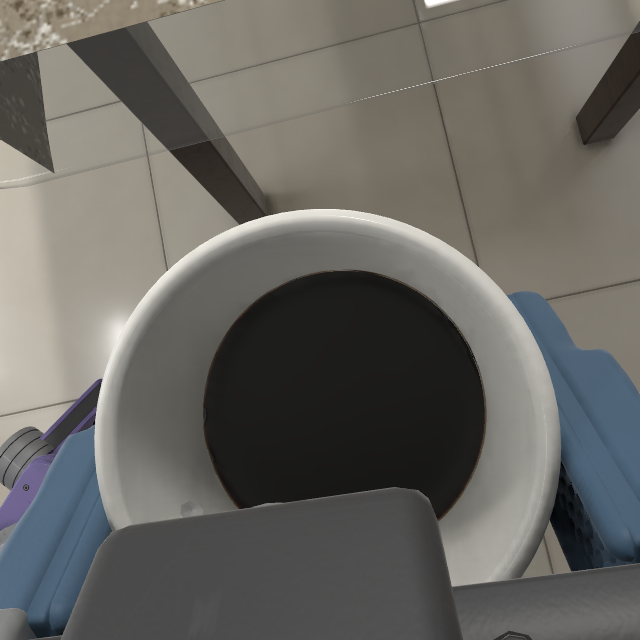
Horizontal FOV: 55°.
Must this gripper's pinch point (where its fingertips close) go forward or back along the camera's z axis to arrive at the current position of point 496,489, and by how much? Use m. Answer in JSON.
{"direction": "back", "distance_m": 0.037}

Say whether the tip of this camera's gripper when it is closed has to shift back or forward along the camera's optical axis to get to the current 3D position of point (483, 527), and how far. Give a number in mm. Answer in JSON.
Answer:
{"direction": "back", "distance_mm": 40}

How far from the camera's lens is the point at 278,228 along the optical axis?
105 millimetres

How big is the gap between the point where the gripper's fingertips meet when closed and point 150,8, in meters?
0.417

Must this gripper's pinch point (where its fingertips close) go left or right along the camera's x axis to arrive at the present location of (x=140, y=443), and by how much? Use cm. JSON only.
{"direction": "left", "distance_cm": 3.9}

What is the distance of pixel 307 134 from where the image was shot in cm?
123.3

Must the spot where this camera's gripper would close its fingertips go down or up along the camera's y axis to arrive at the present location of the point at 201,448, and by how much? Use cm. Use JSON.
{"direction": "down", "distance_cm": 1.8}

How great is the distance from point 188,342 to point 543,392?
0.241ft

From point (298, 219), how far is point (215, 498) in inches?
2.92

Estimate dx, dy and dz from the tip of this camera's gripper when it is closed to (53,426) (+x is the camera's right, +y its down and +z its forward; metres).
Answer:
(-0.405, 0.147, 0.760)

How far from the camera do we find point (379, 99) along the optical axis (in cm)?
122.3

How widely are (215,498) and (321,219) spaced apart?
0.248 ft

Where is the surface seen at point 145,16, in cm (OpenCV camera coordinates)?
(-13.3, -23.1, 46.4)

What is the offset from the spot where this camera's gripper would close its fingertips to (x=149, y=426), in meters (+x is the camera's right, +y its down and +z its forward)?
(-0.038, 0.008, -0.035)

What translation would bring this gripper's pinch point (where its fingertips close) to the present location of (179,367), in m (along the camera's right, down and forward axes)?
(-0.035, -0.003, -0.024)

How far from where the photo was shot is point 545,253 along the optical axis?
3.768 feet

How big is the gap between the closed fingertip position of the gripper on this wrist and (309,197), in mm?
1092

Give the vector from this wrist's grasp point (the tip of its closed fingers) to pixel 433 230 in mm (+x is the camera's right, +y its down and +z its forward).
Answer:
(216, -186, 1022)

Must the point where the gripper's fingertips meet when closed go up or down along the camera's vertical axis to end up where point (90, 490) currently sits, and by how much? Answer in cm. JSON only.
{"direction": "down", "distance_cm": 1.8}

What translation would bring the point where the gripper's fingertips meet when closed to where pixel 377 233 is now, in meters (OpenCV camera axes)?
(0.006, -0.028, -0.055)
